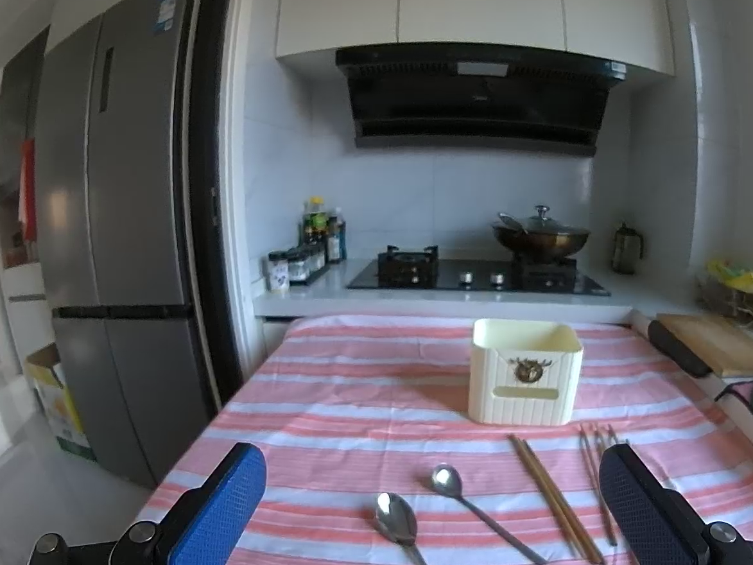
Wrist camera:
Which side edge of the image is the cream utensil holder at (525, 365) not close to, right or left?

left

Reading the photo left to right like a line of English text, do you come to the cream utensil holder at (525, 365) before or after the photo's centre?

after

